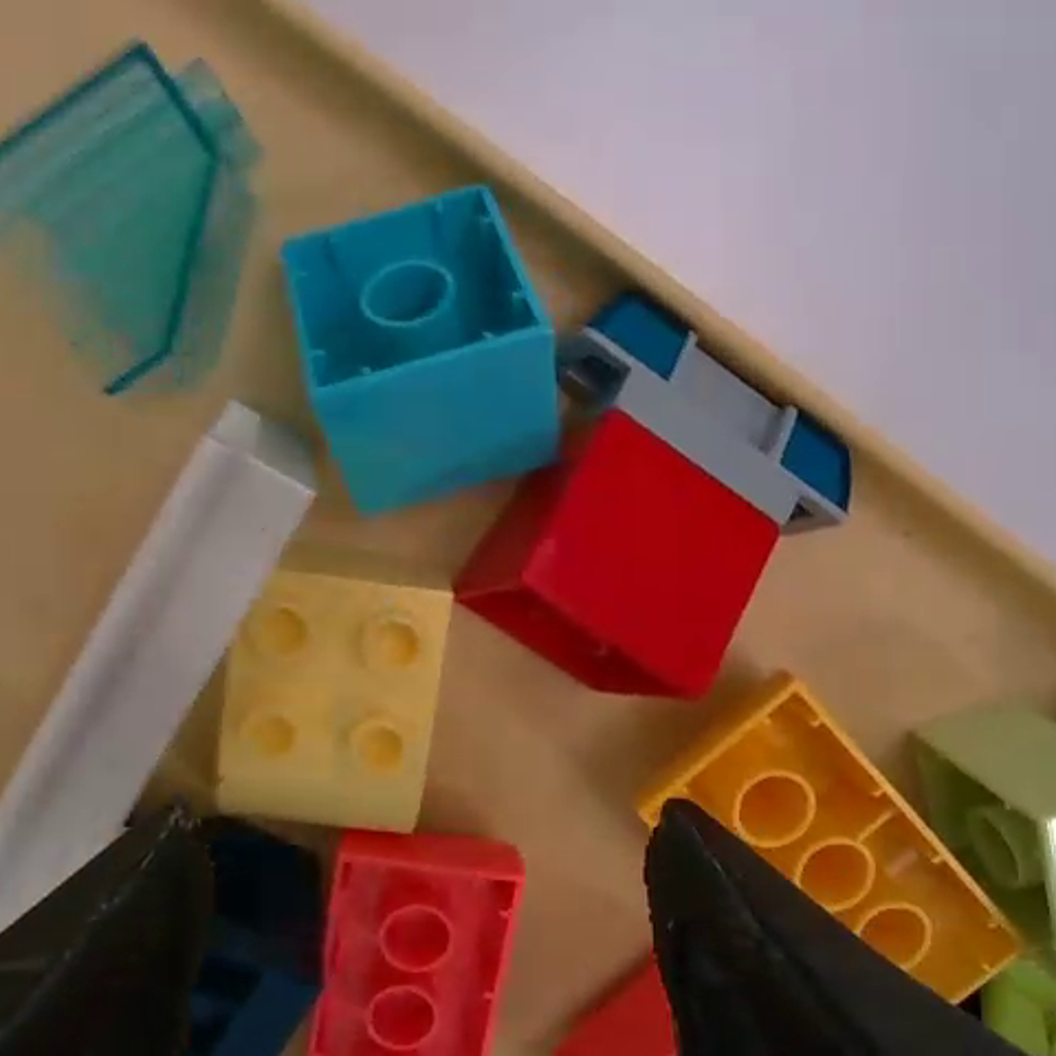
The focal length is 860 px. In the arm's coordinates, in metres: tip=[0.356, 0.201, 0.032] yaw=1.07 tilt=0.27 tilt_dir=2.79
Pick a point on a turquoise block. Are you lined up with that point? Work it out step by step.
Turquoise block: pixel (436, 421)
Going straight down, the gripper lands at: (435, 715)
Offset right in the picture ≈ 0.000 m
Offset up in the picture ≈ 0.046 m
Picture right, in the arm's axes = (cos(yaw), sin(yaw)) = (cos(1.07), sin(1.07)) = (0.480, 0.877)
Picture up, in the arm's axes = (-sin(yaw), cos(yaw)) = (-0.877, 0.480)
Move = offset right · picture right + offset up · picture up = 0.000 · (0.480, 0.877) + 0.046 · (-0.877, 0.480) = (-0.040, 0.022) m
Target = tip + move = (0.356, 0.201) + (-0.040, 0.022) = (0.316, 0.223) m
Distance to move = √((-0.040)² + 0.022²) = 0.046 m
Lined up (within 0.02 m)? 0.046 ≥ 0.02, so no
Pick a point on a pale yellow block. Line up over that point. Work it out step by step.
Pale yellow block: pixel (333, 700)
Going straight down, the gripper lands at: (435, 715)
Offset right in the picture ≈ -0.015 m
Offset up in the picture ≈ 0.003 m
Picture right, in the arm's axes = (cos(yaw), sin(yaw)) = (cos(1.07), sin(1.07)) = (0.480, 0.877)
Picture up, in the arm's axes = (-sin(yaw), cos(yaw)) = (-0.877, 0.480)
Move = offset right · picture right + offset up · picture up = -0.015 · (0.480, 0.877) + 0.003 · (-0.877, 0.480) = (-0.010, -0.012) m
Target = tip + move = (0.356, 0.201) + (-0.010, -0.012) = (0.346, 0.189) m
Distance to move = √((-0.010)² + (-0.012)²) = 0.016 m
Already lined up (within 0.02 m)? 0.016 < 0.02, so yes
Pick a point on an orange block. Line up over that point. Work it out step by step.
Orange block: pixel (828, 834)
Going straight down, the gripper lands at: (435, 715)
Offset right in the picture ≈ 0.063 m
Offset up in the picture ≈ -0.021 m
Picture right, in the arm's axes = (cos(yaw), sin(yaw)) = (cos(1.07), sin(1.07)) = (0.480, 0.877)
Picture up, in the arm's axes = (-sin(yaw), cos(yaw)) = (-0.877, 0.480)
Move = offset right · picture right + offset up · picture up = 0.063 · (0.480, 0.877) + (-0.021) · (-0.877, 0.480) = (0.049, 0.045) m
Target = tip + move = (0.356, 0.201) + (0.049, 0.045) = (0.405, 0.246) m
Distance to move = √(0.049² + 0.045²) = 0.067 m
Already lined up (within 0.02 m)? 0.067 ≥ 0.02, so no
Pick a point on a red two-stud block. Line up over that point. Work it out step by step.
Red two-stud block: pixel (414, 947)
Going straight down, the gripper lands at: (435, 715)
Offset right in the picture ≈ -0.004 m
Offset up in the picture ≈ -0.045 m
Picture right, in the arm's axes = (cos(yaw), sin(yaw)) = (cos(1.07), sin(1.07)) = (0.480, 0.877)
Picture up, in the arm's axes = (-sin(yaw), cos(yaw)) = (-0.877, 0.480)
Move = offset right · picture right + offset up · picture up = -0.004 · (0.480, 0.877) + (-0.045) · (-0.877, 0.480) = (0.038, -0.025) m
Target = tip + move = (0.356, 0.201) + (0.038, -0.025) = (0.394, 0.176) m
Distance to move = √(0.038² + (-0.025)²) = 0.045 m
Already lined up (within 0.02 m)? 0.045 ≥ 0.02, so no
